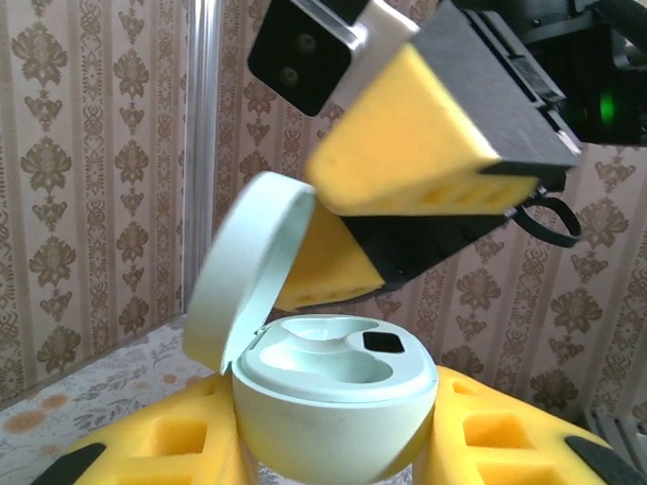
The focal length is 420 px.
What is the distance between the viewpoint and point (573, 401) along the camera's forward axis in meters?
0.637

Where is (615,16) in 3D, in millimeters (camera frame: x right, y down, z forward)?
(132, -102, 185)

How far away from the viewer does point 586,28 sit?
19.7 centimetres

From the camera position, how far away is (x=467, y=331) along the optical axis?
678 mm

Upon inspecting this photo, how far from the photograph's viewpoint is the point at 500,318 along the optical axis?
654 millimetres

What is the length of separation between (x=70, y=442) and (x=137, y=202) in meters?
0.376

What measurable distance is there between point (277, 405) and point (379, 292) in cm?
11.9

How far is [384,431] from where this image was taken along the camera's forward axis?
0.212 ft

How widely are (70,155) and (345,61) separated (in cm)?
54.5

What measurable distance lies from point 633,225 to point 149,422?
0.678 meters

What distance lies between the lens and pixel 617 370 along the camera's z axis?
23.80 inches

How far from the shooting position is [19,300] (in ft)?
1.787

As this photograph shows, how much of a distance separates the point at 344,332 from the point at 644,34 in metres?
0.194

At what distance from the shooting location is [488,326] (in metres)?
0.664

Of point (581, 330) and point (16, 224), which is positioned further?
point (581, 330)

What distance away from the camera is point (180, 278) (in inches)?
33.13

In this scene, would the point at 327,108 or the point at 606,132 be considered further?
the point at 327,108

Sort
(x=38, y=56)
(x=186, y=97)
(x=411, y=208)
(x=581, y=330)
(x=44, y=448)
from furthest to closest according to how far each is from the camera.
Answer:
1. (x=186, y=97)
2. (x=581, y=330)
3. (x=38, y=56)
4. (x=44, y=448)
5. (x=411, y=208)

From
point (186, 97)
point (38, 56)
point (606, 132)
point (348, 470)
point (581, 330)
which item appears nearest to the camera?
point (348, 470)

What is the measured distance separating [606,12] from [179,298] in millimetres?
818

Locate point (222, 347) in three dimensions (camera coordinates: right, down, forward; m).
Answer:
(-0.017, 0.018, 0.070)

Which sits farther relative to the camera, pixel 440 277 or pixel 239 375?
pixel 440 277

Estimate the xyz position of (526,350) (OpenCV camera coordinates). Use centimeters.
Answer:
(32.1, 17.1, 64.8)
